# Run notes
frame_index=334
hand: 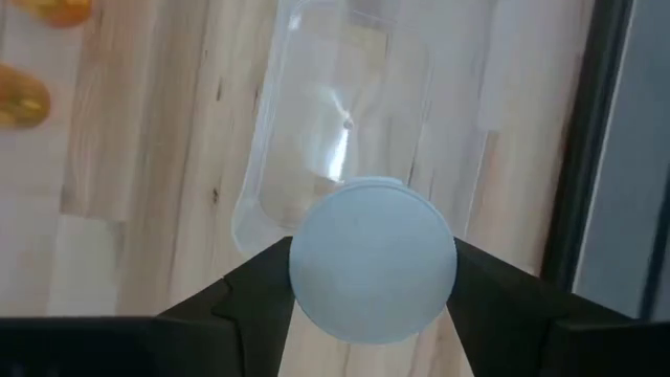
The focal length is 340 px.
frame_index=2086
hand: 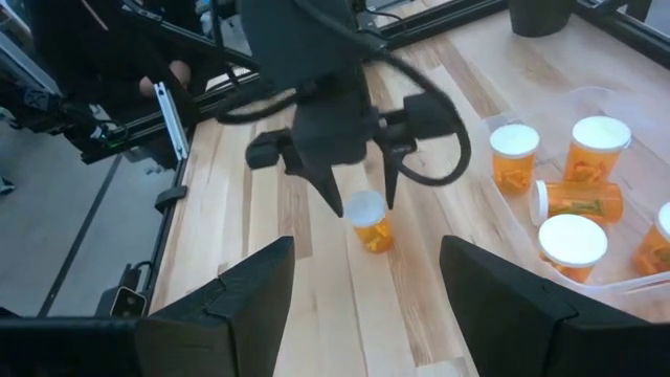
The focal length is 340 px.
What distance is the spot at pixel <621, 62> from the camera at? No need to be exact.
About 0.46m.

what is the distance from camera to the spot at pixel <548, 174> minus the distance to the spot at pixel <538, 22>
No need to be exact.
About -0.15m.

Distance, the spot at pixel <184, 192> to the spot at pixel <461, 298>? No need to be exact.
About 0.56m.

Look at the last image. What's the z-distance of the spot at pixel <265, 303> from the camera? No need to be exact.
About 0.08m.

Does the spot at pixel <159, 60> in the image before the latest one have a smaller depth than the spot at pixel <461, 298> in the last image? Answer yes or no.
No.

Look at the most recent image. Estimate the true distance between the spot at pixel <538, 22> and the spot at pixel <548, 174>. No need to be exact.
About 0.30m.

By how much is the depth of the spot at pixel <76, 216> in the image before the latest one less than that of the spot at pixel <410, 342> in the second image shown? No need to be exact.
0.08m.

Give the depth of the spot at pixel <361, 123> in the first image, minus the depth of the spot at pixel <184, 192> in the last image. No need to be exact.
-0.30m.

